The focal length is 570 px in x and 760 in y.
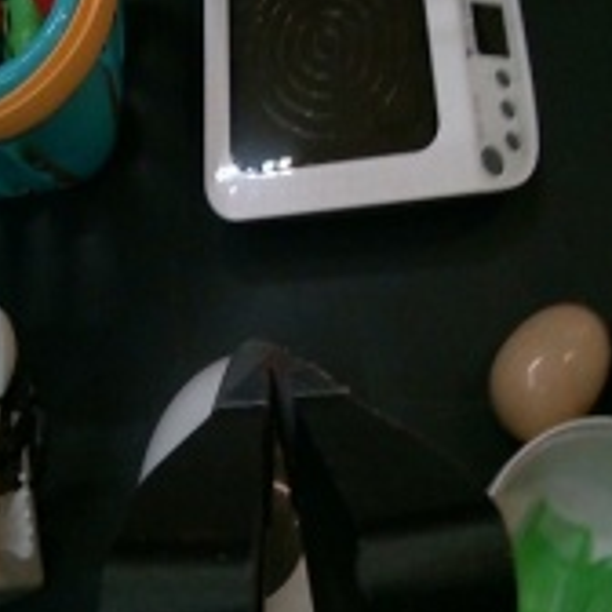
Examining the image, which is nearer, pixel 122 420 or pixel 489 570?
pixel 489 570

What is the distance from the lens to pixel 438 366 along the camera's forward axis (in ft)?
1.02

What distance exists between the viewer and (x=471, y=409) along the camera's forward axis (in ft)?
1.00

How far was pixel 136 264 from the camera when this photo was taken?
13.08 inches

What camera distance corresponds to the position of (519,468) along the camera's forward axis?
0.25m

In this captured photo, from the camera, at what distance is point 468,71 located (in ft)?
1.01

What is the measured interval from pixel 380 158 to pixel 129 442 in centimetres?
17.9

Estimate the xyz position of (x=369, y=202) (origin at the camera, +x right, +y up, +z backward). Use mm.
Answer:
(32, 40, -296)

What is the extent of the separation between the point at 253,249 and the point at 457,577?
0.27 metres

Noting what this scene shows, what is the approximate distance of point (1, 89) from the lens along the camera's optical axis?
0.22 meters

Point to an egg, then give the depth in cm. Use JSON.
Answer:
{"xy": [551, 373], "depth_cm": 27.3}

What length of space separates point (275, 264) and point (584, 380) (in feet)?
0.53

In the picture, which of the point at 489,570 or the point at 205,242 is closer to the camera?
the point at 489,570

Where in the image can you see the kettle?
(191, 431)

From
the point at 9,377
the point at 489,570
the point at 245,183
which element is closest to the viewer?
the point at 489,570

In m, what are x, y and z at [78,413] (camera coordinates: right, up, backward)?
(-0.130, -0.046, -0.317)

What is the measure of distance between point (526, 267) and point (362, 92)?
0.11 m

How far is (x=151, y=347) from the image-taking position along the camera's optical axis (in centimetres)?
32.2

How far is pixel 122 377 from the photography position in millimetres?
320
